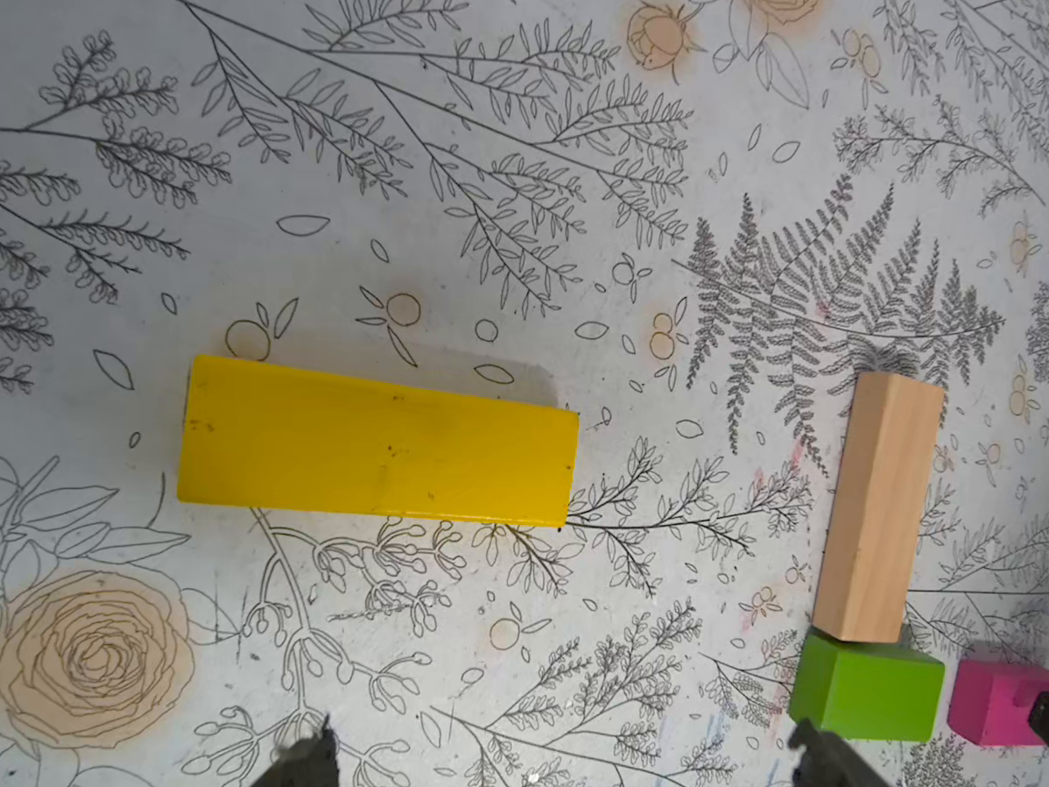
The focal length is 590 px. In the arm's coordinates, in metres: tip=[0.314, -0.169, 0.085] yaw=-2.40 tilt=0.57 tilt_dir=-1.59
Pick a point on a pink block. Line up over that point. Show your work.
Pink block: at (997, 690)
Spot straight below the gripper: (446, 604)
Offset right in the image: about 0.221 m
Offset up in the image: about -0.060 m
Image right, in the arm's axes = (cos(yaw), sin(yaw)) = (cos(-2.40), sin(-2.40)) = (-0.737, -0.675)
Image up, in the arm's axes = (-sin(yaw), cos(yaw)) = (0.675, -0.737)
Move = offset right * image right + offset up * image up = 0.221 * (-0.737, -0.675) + (-0.060) * (0.675, -0.737) = (-0.203, -0.105) m
Target = tip + move = (0.314, -0.169) + (-0.203, -0.105) = (0.111, -0.274) m
Distance to move = sqrt((-0.203)^2 + (-0.105)^2) = 0.229 m
Lined up before the move (within 0.02 m)? 0.229 >= 0.02, so no
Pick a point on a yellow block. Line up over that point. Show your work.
Yellow block: at (292, 437)
Spot straight below the gripper: (446, 604)
Offset right in the image: about -0.037 m
Offset up in the image: about 0.045 m
Image right, in the arm's axes = (cos(yaw), sin(yaw)) = (cos(-2.40), sin(-2.40)) = (-0.737, -0.675)
Image up, in the arm's axes = (-sin(yaw), cos(yaw)) = (0.675, -0.737)
Move = offset right * image right + offset up * image up = -0.037 * (-0.737, -0.675) + 0.045 * (0.675, -0.737) = (0.058, -0.008) m
Target = tip + move = (0.314, -0.169) + (0.058, -0.008) = (0.372, -0.177) m
Distance to move = sqrt(0.058^2 + (-0.008)^2) = 0.059 m
Lined up before the move (within 0.02 m)? 0.059 >= 0.02, so no
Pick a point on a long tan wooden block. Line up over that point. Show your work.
Long tan wooden block: at (881, 474)
Spot straight below the gripper: (446, 604)
Offset right in the image: about 0.146 m
Offset up in the image: about 0.028 m
Image right, in the arm's axes = (cos(yaw), sin(yaw)) = (cos(-2.40), sin(-2.40)) = (-0.737, -0.675)
Image up, in the arm's axes = (-sin(yaw), cos(yaw)) = (0.675, -0.737)
Move = offset right * image right + offset up * image up = 0.146 * (-0.737, -0.675) + 0.028 * (0.675, -0.737) = (-0.089, -0.119) m
Target = tip + move = (0.314, -0.169) + (-0.089, -0.119) = (0.225, -0.288) m
Distance to move = sqrt((-0.089)^2 + (-0.119)^2) = 0.149 m
Lined up before the move (within 0.02 m)? 0.149 >= 0.02, so no
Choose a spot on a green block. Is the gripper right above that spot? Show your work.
Green block: at (869, 690)
Spot straight below the gripper: (446, 604)
Offset right in the image: about 0.145 m
Offset up in the image: about -0.045 m
Image right, in the arm's axes = (cos(yaw), sin(yaw)) = (cos(-2.40), sin(-2.40)) = (-0.737, -0.675)
Image up, in the arm's axes = (-sin(yaw), cos(yaw)) = (0.675, -0.737)
Move = offset right * image right + offset up * image up = 0.145 * (-0.737, -0.675) + (-0.045) * (0.675, -0.737) = (-0.137, -0.065) m
Target = tip + move = (0.314, -0.169) + (-0.137, -0.065) = (0.177, -0.234) m
Distance to move = sqrt((-0.137)^2 + (-0.065)^2) = 0.152 m
Lined up (within 0.02 m)? 0.152 >= 0.02, so no
